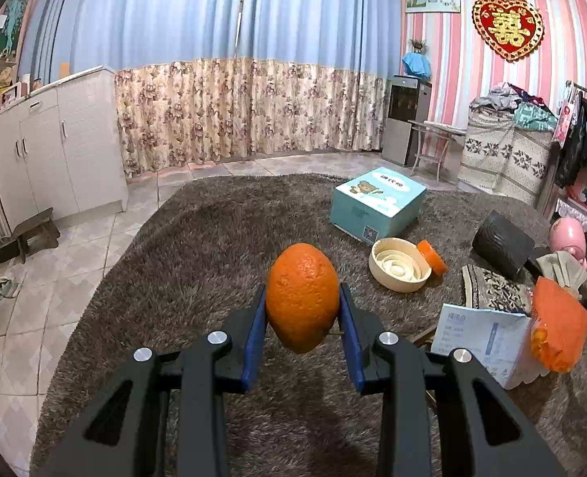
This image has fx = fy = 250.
Is point (332, 112) nearer to the point the photo was taken from than point (160, 147)?
no
Quick one: point (289, 148) nearer the lens than point (123, 155)?
no
Distance, point (332, 112) to point (419, 77)? Give it in m. Reply in plain English.
Taking depth into account, point (332, 112) and point (419, 77) are 1.09 m apart.
Please determine how far apart point (160, 147) and point (139, 241) are. Give it in m. Reply in plain English.
In the real scene, point (160, 147) and point (139, 241) are separated by 1.94 m, point to point.
